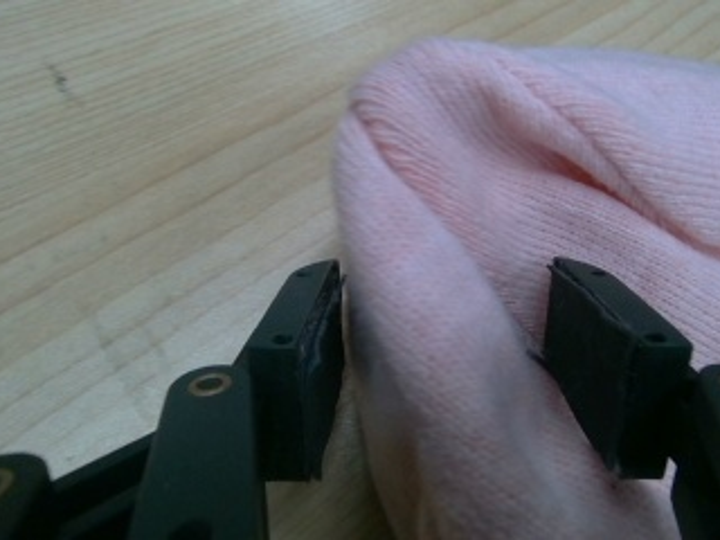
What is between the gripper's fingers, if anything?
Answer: A fold of pink knitted fabric
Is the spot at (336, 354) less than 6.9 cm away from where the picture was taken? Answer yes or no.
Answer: no
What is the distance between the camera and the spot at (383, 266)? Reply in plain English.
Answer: It's roughly 9 cm from the lens.
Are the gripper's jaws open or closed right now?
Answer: Partly open, with a gap between them
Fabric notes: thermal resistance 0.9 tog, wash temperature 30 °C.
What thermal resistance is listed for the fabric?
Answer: The listed thermal resistance is 0.9 tog.
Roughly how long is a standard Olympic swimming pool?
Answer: An Olympic swimming pool is 50 metres long.
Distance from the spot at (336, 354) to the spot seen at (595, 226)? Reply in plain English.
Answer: ~7 cm
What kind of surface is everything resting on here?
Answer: It is a light-coloured surface with a wood grain.
